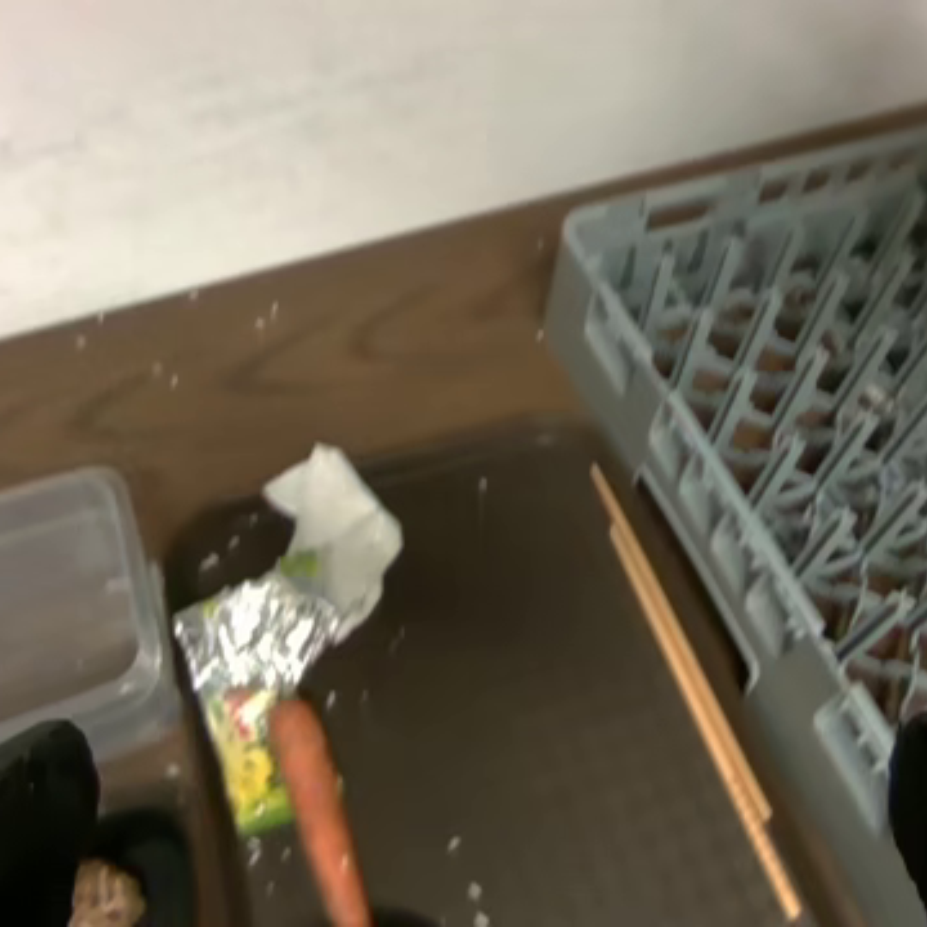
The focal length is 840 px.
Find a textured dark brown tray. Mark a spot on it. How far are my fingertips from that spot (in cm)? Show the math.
Where the fingertips would meet: at (484, 761), depth ≈ 9.5 cm
Textured dark brown tray: at (513, 647), depth ≈ 50.3 cm
Forward = object depth - fingertip depth = 50.3 - 9.5 = 40.8 cm
Right of the fingertips ≈ 1.3 cm
Down from the fingertips ≈ 7.6 cm
Total distance = √(forward² + right² + down²) = √(40.8² + 1.3² + 7.6²) = 41.5 cm
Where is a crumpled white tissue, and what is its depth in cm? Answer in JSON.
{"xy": [338, 518], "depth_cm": 53.2}
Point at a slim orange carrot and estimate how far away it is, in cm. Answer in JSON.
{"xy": [320, 812], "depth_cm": 42.7}
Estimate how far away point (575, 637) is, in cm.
50.7
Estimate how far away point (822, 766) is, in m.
0.432
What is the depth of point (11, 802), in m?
0.079
